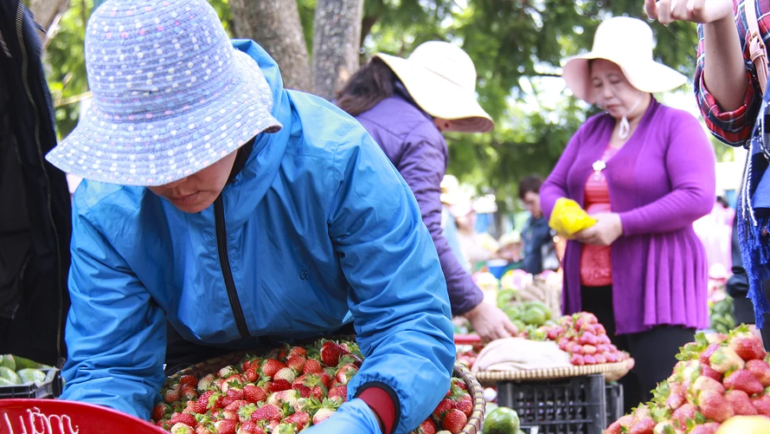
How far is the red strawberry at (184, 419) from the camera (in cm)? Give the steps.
Edges: (170, 419), (196, 422)
Physical size ≈ 6.3 cm
Size in pixels = sqrt((196 - 170)^2 + (422 - 419)^2) = 26 px
Focal length ≈ 870 px
Distance from the camera = focal length * physical size / size in pixels = 870 * 6.3 / 26 = 210.8 cm
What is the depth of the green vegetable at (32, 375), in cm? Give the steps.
Edges: (17, 373), (46, 376)
Physical size ≈ 11.3 cm
Size in pixels = sqrt((46 - 17)^2 + (376 - 373)^2) = 29 px
Distance from the camera = focal length * physical size / size in pixels = 870 * 11.3 / 29 = 339.0 cm
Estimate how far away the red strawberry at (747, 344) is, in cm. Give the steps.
Edges: (729, 346), (762, 346)
Physical size ≈ 6.0 cm
Size in pixels = 762 - 729 = 33 px
Distance from the camera = focal length * physical size / size in pixels = 870 * 6.0 / 33 = 158.2 cm
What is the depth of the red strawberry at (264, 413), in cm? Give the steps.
Edges: (251, 414), (282, 415)
Physical size ≈ 7.1 cm
Size in pixels = sqrt((282 - 251)^2 + (415 - 414)^2) = 31 px
Distance from the camera = focal length * physical size / size in pixels = 870 * 7.1 / 31 = 199.3 cm
